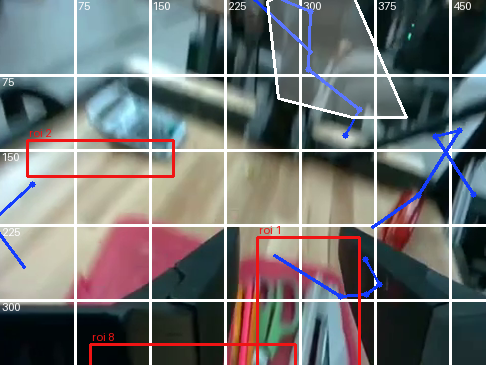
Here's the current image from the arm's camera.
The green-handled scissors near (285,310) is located 0.317 m from the end effector's fingertips.
